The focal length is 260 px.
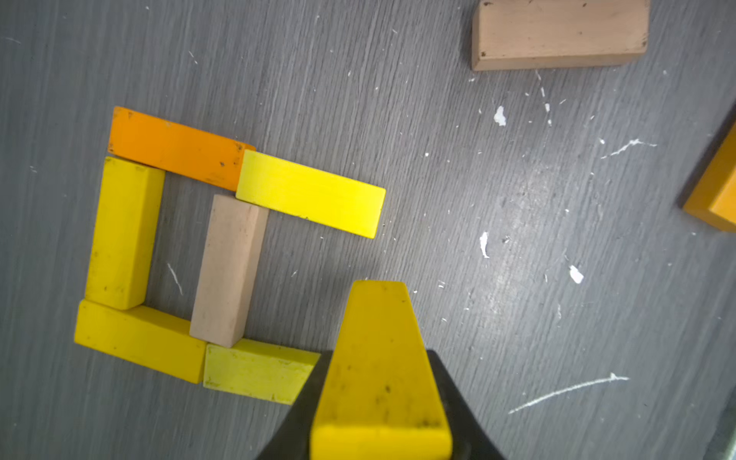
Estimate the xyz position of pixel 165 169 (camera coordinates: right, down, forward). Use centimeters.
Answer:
(-13.1, -3.0, 16.1)

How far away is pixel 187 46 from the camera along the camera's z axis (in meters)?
0.17

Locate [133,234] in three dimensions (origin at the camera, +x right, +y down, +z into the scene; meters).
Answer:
(-0.154, 0.008, 0.164)

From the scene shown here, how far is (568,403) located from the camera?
0.17 m

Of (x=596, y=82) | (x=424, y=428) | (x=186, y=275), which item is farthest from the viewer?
(x=186, y=275)

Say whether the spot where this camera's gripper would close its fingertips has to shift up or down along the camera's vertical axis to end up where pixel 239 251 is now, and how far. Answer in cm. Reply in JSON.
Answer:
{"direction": "up", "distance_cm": 3.3}

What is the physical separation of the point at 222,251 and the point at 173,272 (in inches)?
2.07

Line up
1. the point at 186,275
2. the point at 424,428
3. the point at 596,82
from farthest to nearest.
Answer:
the point at 186,275, the point at 596,82, the point at 424,428

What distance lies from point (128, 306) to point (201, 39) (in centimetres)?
17.1

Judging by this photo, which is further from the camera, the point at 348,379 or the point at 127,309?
the point at 127,309

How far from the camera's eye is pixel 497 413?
6.68 inches

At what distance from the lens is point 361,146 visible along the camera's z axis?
0.537 ft

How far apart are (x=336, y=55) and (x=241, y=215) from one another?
110 millimetres

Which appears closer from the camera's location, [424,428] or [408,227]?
[424,428]

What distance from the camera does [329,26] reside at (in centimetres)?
16.0

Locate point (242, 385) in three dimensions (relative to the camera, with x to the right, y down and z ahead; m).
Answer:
(-0.084, 0.097, 0.163)

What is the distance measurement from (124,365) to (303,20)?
256mm

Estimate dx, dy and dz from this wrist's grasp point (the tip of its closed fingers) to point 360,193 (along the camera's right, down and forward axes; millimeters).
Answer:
(-8, -66, 56)

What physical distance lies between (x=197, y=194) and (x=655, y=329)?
0.31 m

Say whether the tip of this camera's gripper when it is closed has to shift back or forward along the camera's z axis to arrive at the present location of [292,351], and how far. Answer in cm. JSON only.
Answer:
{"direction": "forward", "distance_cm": 7.6}

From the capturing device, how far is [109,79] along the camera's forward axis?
0.17m

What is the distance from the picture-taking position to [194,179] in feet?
0.57

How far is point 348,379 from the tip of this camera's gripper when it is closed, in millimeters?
36

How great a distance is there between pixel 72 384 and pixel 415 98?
0.31 m

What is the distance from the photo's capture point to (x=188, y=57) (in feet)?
0.55

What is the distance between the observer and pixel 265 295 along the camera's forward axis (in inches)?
6.90
